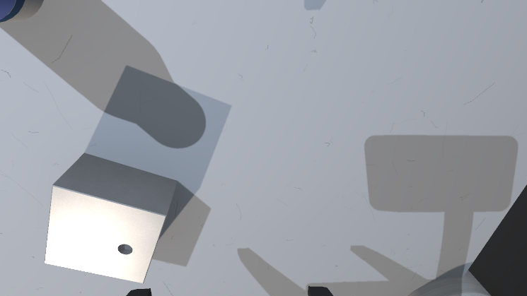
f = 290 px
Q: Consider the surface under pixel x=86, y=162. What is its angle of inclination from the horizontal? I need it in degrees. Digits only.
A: 90
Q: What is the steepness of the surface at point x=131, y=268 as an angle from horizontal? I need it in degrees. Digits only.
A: 0
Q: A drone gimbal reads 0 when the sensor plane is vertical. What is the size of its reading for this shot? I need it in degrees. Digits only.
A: 64
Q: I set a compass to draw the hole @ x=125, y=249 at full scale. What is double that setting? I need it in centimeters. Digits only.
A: 1
